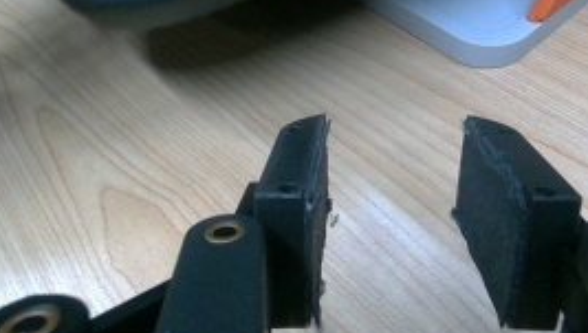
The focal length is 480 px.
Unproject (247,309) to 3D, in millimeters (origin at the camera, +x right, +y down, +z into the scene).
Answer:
(-5, 17, 58)

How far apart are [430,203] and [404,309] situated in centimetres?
3.8

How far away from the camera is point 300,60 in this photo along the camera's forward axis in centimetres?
21.0

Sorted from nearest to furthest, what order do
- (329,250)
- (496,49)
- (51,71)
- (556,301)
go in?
(556,301), (329,250), (496,49), (51,71)

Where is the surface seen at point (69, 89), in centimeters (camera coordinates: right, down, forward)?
(-9.7, -3.4, 21.9)

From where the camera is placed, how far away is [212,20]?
0.235 m

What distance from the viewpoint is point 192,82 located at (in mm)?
211

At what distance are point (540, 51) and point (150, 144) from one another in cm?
16.8

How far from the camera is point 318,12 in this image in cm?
22.9

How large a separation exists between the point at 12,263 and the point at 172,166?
0.194 ft

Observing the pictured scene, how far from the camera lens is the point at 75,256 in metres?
0.169

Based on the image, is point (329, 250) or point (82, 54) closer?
point (329, 250)

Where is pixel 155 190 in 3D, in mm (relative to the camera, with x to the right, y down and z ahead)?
(-49, 8, 181)

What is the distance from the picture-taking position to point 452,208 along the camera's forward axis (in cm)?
15.9

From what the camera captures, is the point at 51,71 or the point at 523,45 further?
the point at 51,71

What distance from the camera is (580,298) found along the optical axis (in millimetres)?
68

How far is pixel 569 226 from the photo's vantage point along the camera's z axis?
7.0cm

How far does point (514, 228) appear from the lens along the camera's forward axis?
0.244 ft

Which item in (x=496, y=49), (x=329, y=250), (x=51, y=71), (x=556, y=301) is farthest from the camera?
(x=51, y=71)

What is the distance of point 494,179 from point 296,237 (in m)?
0.037

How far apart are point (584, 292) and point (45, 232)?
6.62 inches

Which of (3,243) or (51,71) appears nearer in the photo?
(3,243)
